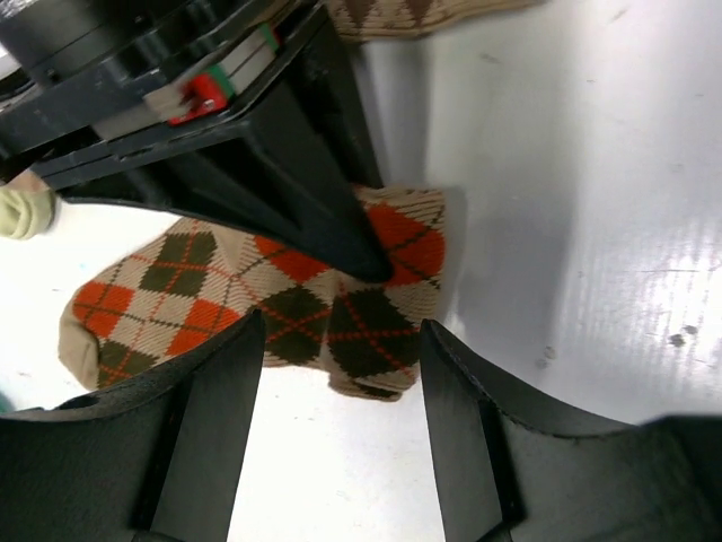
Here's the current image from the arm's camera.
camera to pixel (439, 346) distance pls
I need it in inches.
5 in
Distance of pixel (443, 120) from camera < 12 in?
yes
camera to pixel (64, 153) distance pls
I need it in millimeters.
130 mm
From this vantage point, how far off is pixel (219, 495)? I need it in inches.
4 in
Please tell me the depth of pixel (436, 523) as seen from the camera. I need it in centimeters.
19 cm
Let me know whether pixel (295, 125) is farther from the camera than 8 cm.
yes
